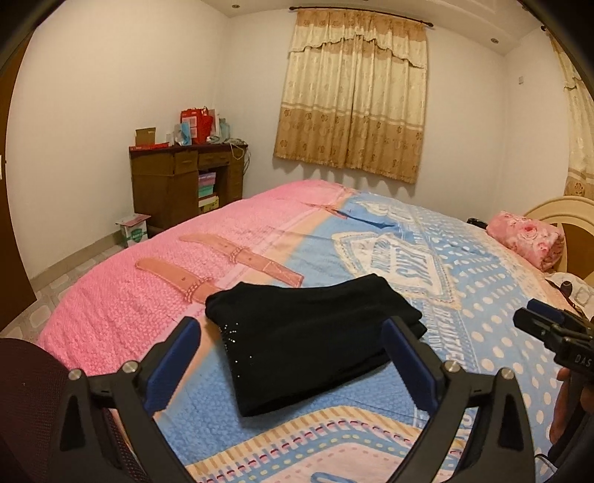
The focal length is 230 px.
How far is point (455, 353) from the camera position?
26.6 centimetres

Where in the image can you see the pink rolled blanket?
(527,238)

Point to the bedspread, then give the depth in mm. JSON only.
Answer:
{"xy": [483, 297], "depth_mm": 407}

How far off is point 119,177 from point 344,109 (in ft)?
7.17

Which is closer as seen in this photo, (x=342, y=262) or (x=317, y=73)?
(x=342, y=262)

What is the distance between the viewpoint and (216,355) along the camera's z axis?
0.805 ft

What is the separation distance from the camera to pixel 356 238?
607 millimetres

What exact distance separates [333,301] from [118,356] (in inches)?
12.10

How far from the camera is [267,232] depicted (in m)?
0.52

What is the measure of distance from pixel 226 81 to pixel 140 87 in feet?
3.82

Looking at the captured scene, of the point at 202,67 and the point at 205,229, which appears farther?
the point at 202,67

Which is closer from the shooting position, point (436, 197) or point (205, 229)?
point (205, 229)

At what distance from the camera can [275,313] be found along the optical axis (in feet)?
0.90

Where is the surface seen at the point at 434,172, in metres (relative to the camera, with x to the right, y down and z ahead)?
(1.456, -0.829, 1.851)

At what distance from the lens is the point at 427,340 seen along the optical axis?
29.4 cm

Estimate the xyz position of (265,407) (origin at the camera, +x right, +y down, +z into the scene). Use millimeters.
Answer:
(-23, 145, 178)

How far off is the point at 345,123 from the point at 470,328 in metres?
2.15

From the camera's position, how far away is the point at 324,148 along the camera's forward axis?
6.831ft

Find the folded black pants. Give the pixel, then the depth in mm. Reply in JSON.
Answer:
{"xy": [316, 334], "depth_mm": 262}

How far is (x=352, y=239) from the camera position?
60.2cm
